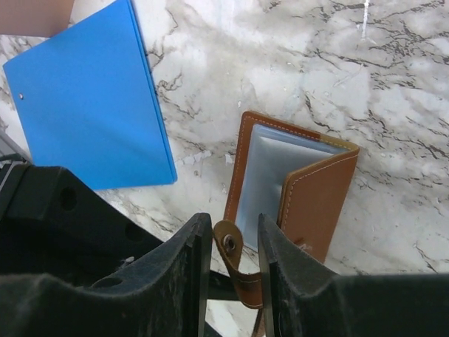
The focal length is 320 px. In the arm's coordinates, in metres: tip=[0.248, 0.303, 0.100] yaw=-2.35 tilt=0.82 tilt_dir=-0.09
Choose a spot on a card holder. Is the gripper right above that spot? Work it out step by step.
Card holder: at (306, 201)
Where the gripper would land: (307, 178)
Offset right in the picture ~ 0.023 m
Offset up in the picture ~ 0.004 m
Picture right, in the arm's axes = (cos(yaw), sin(yaw)) = (cos(-2.35), sin(-2.35)) = (-0.703, -0.711)
Picture up, in the arm's axes = (-sin(yaw), cos(yaw)) = (0.711, -0.703)
Move = offset right * picture right + offset up * picture up = 0.023 * (-0.703, -0.711) + 0.004 * (0.711, -0.703) = (-0.013, -0.019) m
Target = tip + move = (0.248, 0.303) + (-0.013, -0.019) = (0.235, 0.284) m
Distance to move = sqrt((-0.013)**2 + (-0.019)**2) = 0.023 m
Lined up (within 0.02 m)? 0.023 >= 0.02, so no
